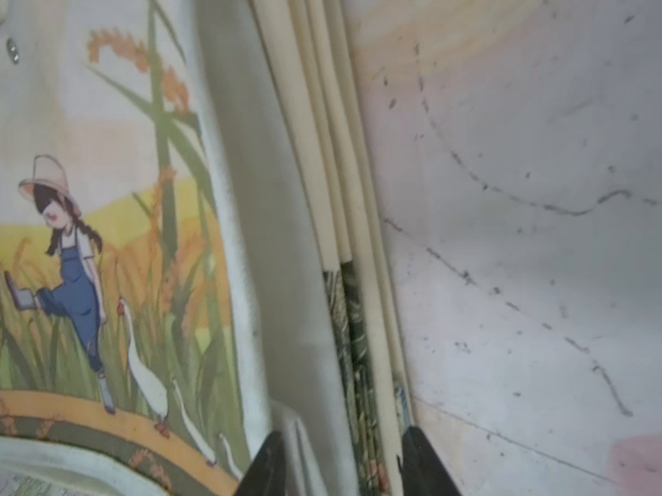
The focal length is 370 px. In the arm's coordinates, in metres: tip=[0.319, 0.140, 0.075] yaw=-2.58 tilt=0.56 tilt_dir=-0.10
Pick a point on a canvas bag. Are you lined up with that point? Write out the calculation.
Canvas bag: pixel (49, 88)
Spot straight below the gripper: (410, 355)
Offset right in the image ≈ -0.159 m
Offset up in the image ≈ 0.104 m
Image right, in the arm's axes = (cos(yaw), sin(yaw)) = (cos(-2.58), sin(-2.58)) = (-0.846, -0.533)
Image up, in the arm's axes = (-sin(yaw), cos(yaw)) = (0.533, -0.846)
Move = offset right × image right + offset up × image up = -0.159 × (-0.846, -0.533) + 0.104 × (0.533, -0.846) = (0.190, -0.003) m
Goal = tip + move = (0.319, 0.140) + (0.190, -0.003) = (0.509, 0.137) m
Length of the move = √(0.190² + (-0.003)²) = 0.190 m
Lined up (within 0.02 m)? 0.190 ≥ 0.02, so no
